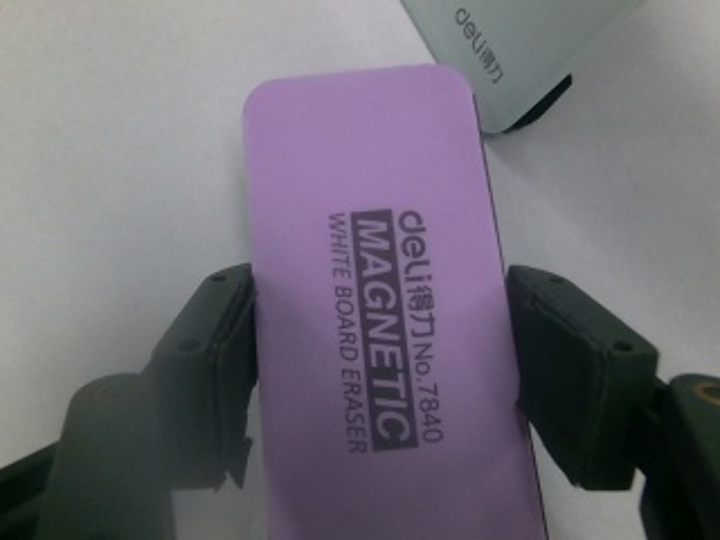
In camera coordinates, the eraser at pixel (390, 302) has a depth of 8.3 centimeters.
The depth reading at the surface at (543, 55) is 11.1 centimeters.
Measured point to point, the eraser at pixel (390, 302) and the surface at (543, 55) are 7.1 centimeters apart.
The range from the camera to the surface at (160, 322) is 12.0 centimeters.
